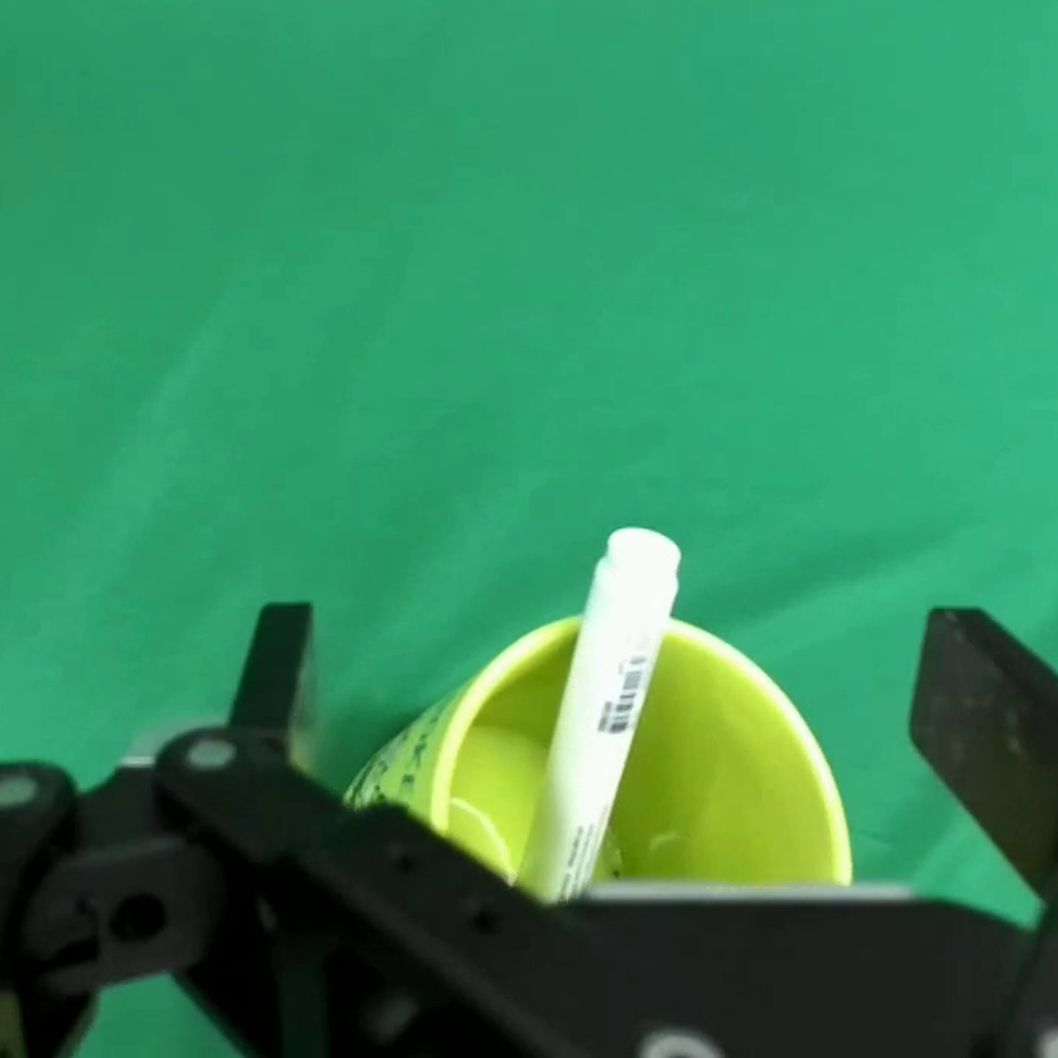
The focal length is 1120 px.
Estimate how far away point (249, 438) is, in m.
0.33
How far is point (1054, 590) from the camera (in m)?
0.39
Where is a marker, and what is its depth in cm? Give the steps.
Position in the image: (634, 582)
Endpoints: (561, 705), (636, 726)
Size in pixels = √((636 - 561)² + (726 - 705)²) = 78 px
Actual size ≈ 1.5 cm
Distance from the camera = focal length × actual size / size in pixels = 1120 × 1.5 / 78 = 21.5 cm
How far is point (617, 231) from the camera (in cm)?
39.9
